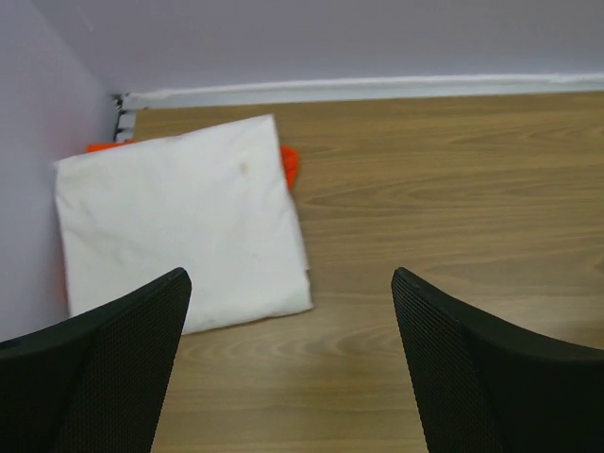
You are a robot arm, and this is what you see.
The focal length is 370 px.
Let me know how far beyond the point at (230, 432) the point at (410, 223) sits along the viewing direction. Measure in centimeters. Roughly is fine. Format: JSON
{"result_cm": 6}

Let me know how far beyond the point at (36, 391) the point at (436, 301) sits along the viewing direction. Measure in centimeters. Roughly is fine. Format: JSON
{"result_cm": 4}

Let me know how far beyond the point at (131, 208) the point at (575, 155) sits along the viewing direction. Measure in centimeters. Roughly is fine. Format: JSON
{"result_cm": 6}

